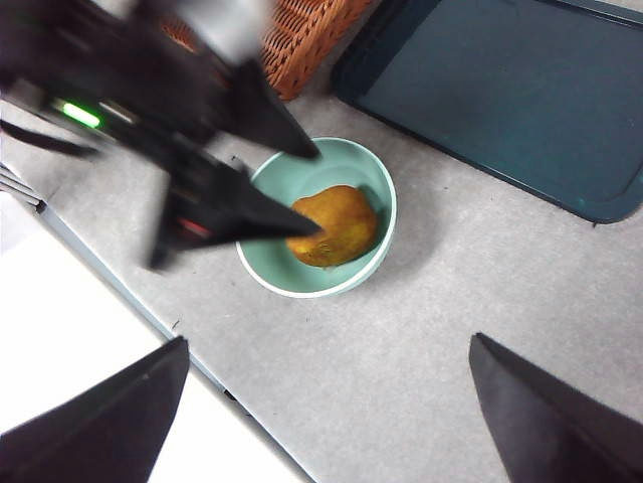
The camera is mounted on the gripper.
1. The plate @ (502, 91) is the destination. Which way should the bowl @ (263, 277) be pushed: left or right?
Right.
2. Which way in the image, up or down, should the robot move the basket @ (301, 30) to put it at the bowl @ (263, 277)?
Down.
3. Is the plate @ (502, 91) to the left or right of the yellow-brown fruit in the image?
Right.
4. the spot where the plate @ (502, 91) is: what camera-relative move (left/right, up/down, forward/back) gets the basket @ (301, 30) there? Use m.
0.159 m right; 0.050 m down; 0.005 m back.
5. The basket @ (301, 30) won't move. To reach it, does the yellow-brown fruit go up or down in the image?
Up.
